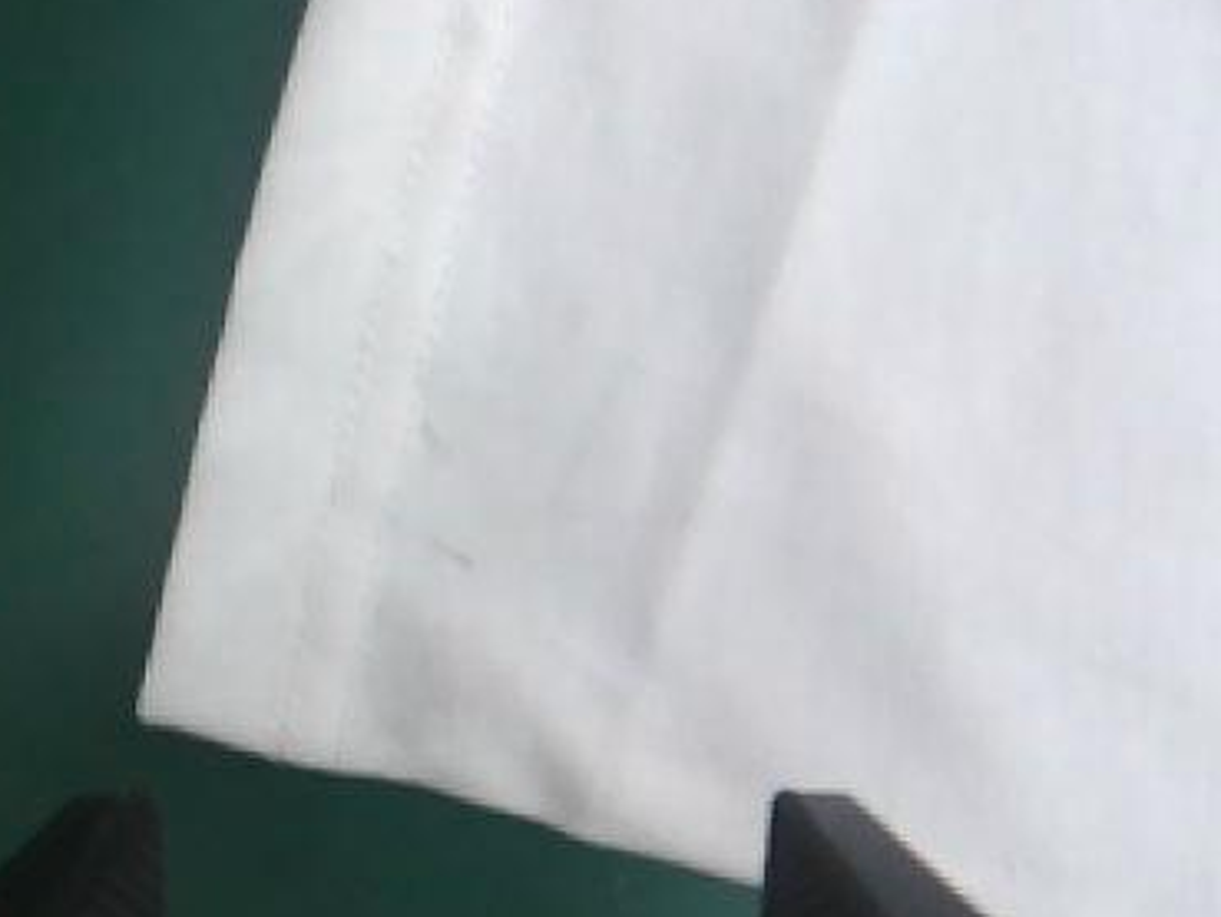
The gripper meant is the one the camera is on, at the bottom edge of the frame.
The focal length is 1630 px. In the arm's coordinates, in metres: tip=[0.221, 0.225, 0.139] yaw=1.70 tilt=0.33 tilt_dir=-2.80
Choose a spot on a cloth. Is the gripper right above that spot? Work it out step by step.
Cloth: at (865, 302)
Going straight down, the gripper lands at: (476, 766)
Gap right in the image ≈ 0.038 m
Gap up in the image ≈ 0.050 m
Image right, in the arm's axes = (cos(yaw), sin(yaw)) = (cos(1.70), sin(1.70)) = (-0.129, 0.992)
Image up, in the arm's axes = (-sin(yaw), cos(yaw)) = (-0.992, -0.129)
Move = gap right * image right + gap up * image up = 0.038 * (-0.129, 0.992) + 0.050 * (-0.992, -0.129) = (-0.055, 0.031) m
Target = tip + move = (0.221, 0.225) + (-0.055, 0.031) = (0.166, 0.256) m
Length of the move = sqrt((-0.055)^2 + 0.031^2) = 0.063 m
Lined up (within 0.02 m)? 0.063 >= 0.02, so no
